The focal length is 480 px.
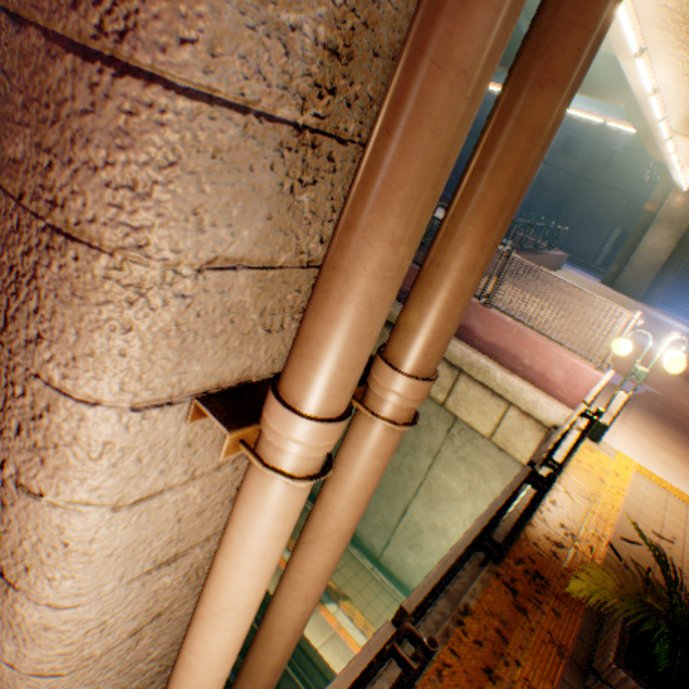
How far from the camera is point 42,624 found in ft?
5.28

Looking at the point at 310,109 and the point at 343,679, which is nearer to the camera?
the point at 310,109

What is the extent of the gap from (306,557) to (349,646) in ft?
33.1

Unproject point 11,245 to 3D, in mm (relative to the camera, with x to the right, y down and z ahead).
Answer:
(-831, -251, 1169)

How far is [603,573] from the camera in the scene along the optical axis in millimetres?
4204

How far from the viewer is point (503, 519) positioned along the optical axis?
5.92 metres

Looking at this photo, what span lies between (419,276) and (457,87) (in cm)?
74

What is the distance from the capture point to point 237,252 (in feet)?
4.00

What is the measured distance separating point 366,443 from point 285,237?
87 cm

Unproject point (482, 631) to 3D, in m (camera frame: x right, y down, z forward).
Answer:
(1.19, 2.45, 4.33)

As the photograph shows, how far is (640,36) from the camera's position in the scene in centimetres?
725

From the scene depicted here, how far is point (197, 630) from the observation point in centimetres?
168

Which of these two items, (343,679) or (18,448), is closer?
(18,448)

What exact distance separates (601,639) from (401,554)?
26.0 feet

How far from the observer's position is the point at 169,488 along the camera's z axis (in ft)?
5.17

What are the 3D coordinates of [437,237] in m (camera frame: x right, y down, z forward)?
(0.30, -0.35, 1.53)

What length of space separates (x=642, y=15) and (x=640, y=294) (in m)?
23.3

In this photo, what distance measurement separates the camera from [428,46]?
0.89 metres

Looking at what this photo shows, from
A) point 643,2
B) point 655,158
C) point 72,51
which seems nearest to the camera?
point 72,51

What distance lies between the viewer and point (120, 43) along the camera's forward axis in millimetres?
877

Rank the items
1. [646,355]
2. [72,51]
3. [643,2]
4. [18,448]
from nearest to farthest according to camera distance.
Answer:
[72,51] < [18,448] < [643,2] < [646,355]

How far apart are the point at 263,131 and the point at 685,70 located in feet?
33.6

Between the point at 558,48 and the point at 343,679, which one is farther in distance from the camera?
the point at 343,679
